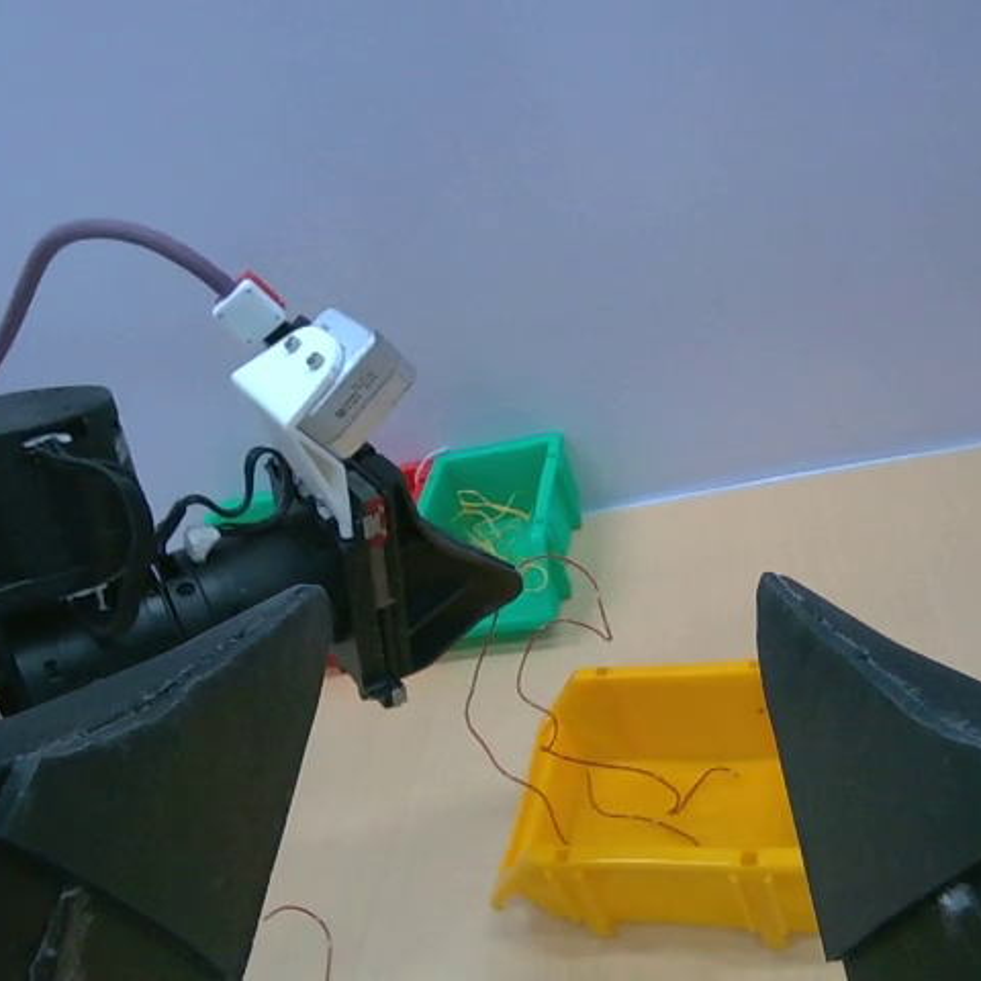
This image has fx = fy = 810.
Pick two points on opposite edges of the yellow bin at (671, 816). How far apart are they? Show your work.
Physical span: about 12.7 cm
Edge pixels: (654, 920), (672, 667)
Apparent span = sqrt((672 - 654)^2 + (920 - 667)^2) = 254 px
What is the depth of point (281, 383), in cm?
27.0
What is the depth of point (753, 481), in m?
0.696
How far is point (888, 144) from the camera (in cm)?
52.8
